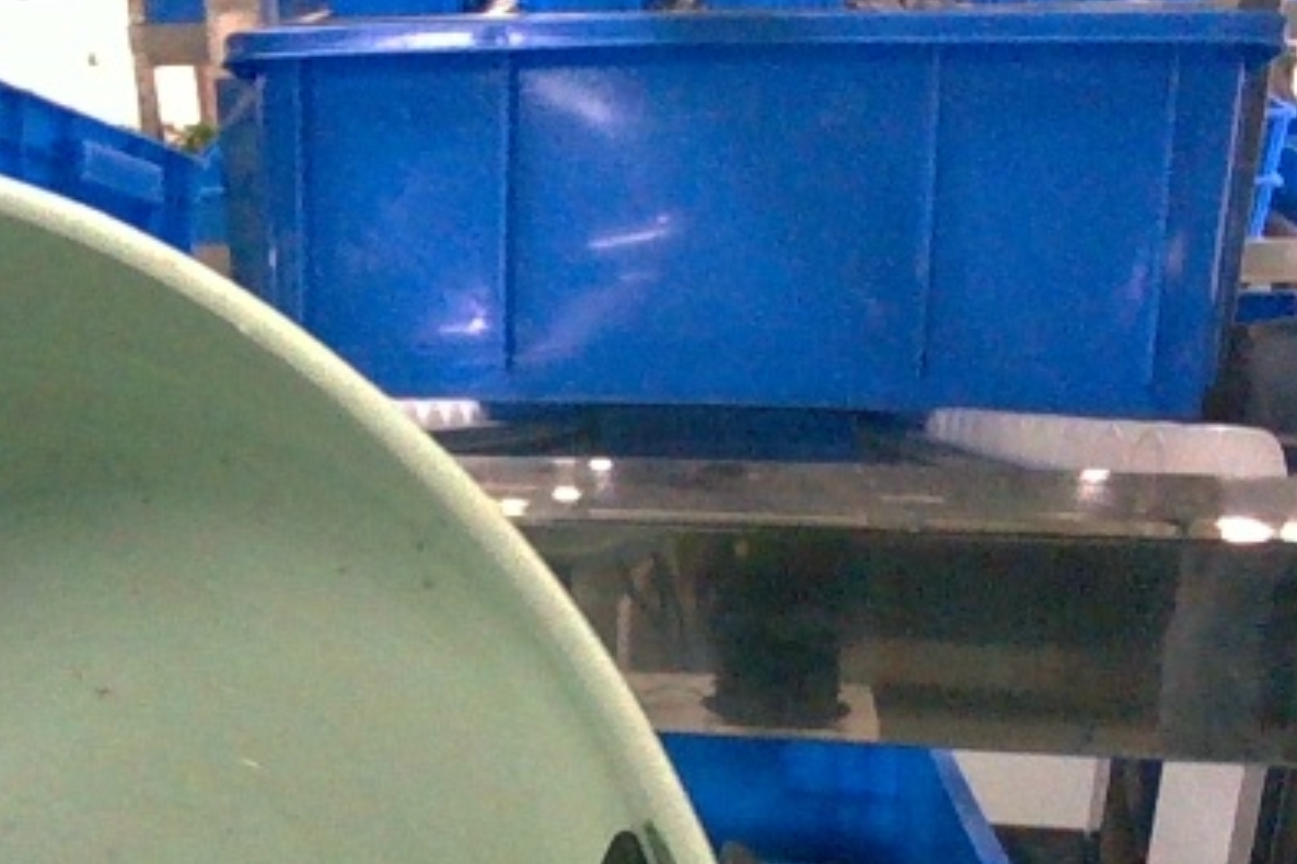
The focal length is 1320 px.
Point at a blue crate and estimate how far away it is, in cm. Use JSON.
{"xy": [845, 208], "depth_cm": 61.2}
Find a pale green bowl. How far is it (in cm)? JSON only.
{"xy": [64, 783], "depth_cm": 11.3}
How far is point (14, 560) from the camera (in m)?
0.11
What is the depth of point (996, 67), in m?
0.58
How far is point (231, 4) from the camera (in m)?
0.91
